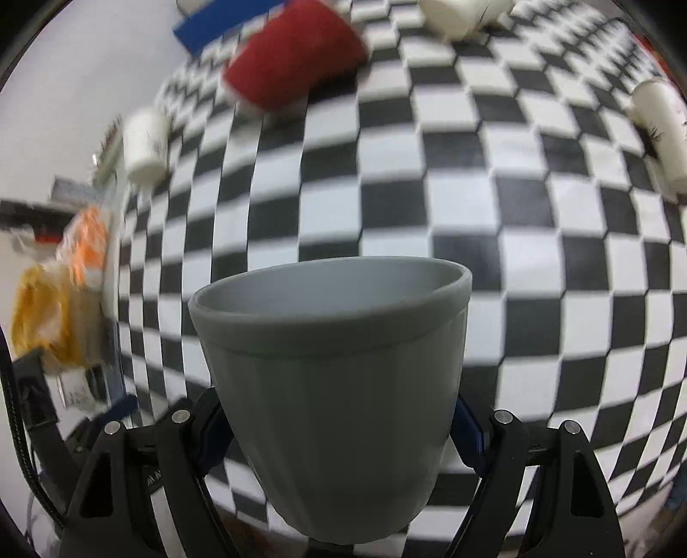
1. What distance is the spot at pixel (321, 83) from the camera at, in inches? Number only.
7.1
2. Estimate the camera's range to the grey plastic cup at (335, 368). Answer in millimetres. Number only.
48
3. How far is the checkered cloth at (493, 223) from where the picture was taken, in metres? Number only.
0.137
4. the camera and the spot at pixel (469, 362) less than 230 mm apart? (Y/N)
Y.
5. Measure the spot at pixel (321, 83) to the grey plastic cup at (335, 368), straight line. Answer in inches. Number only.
9.4
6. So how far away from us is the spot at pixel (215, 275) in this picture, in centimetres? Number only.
20.4
